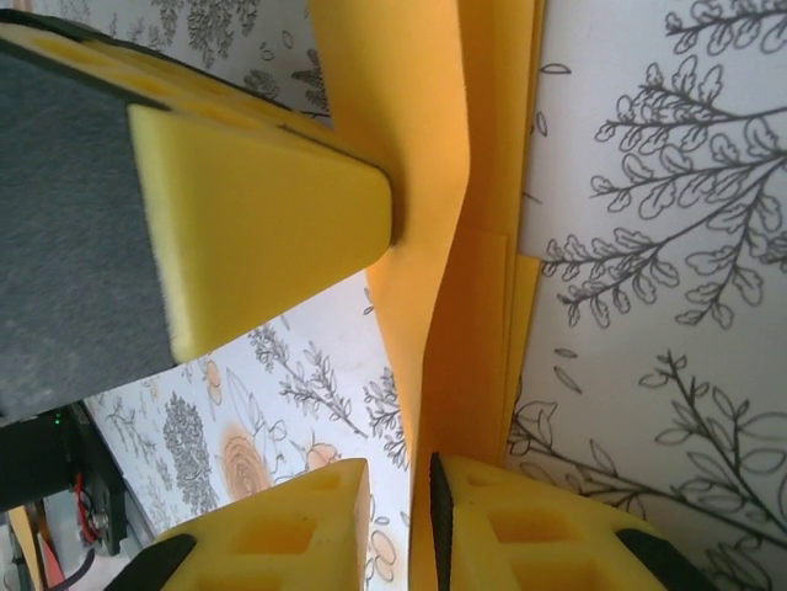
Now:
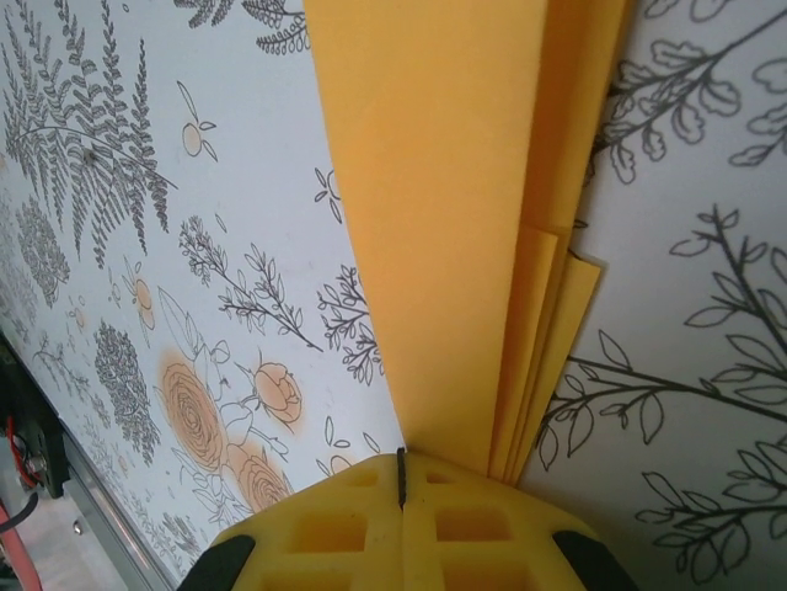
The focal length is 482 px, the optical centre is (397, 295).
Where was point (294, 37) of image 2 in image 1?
hidden
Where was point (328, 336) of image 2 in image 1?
[372, 425]
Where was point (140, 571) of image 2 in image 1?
out of view
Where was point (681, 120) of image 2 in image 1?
[639, 285]
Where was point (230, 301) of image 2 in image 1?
[289, 387]
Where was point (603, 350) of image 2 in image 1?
[594, 456]
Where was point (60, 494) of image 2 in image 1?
[117, 551]
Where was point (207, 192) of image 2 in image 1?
hidden
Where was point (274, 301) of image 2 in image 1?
[327, 391]
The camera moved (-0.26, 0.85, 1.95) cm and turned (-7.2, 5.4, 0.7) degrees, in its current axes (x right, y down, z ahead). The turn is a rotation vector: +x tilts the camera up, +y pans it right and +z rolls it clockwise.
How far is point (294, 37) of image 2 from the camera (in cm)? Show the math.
In image 1: hidden, so can't triangulate
Depth ~ 8.6 cm
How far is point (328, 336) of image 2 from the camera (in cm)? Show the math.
In image 1: (372, 425)
Lens distortion: small
Corrected for the turn = (372, 425) rotated by (7.2, -5.4, -0.7) degrees = (328, 363)
Disparity in y = 363 - 336 = 27 px
Pixels from centre = 363 - 295 = 68 px
Depth = (focal length * move down - pixels from centre * move ahead) / disparity = (482 * 0.85 - 68 * 1.95) / 27 = (409.7 - 132.6) / 27 = 277.1 / 27 = 10.3 cm
